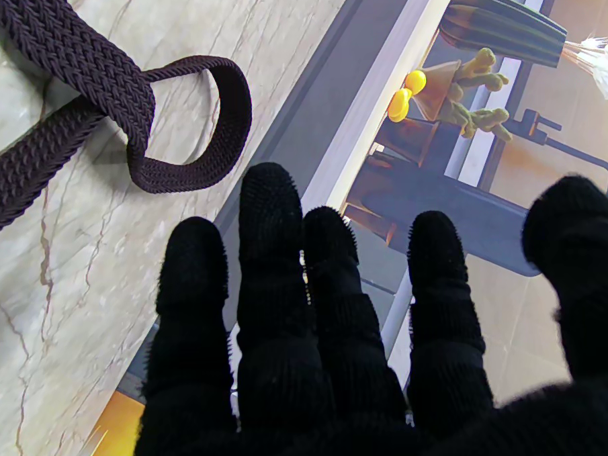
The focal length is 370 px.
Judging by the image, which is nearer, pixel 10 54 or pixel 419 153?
pixel 10 54

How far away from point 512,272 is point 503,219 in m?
0.067

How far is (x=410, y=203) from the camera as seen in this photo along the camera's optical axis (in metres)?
0.451

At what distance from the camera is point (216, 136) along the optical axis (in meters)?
0.327

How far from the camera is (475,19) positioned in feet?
1.754

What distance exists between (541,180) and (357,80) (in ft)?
0.941

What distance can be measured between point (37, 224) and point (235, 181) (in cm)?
27.5

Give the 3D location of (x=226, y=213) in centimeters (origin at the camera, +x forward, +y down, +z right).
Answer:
(47.5, -1.9, -9.5)

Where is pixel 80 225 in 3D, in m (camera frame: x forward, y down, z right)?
(0.251, -0.002, -0.139)

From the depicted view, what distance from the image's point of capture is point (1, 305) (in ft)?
0.721

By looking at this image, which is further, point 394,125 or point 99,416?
point 394,125

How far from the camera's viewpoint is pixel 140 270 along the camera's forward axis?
1.173 ft

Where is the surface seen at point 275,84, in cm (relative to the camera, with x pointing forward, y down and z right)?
(45.6, -17.6, -3.3)

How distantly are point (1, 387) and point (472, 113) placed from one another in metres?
0.544

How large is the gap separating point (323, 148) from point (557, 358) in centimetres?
37.7

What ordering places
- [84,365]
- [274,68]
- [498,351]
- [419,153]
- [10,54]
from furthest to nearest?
[419,153] → [274,68] → [498,351] → [84,365] → [10,54]

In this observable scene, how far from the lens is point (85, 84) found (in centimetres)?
16.7

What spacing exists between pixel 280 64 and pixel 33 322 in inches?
13.61

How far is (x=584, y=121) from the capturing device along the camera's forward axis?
463 millimetres

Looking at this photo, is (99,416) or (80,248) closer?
(80,248)

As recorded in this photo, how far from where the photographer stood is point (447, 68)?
510 mm

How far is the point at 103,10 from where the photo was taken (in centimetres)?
18.7

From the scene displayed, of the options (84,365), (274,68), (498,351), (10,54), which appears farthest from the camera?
(274,68)
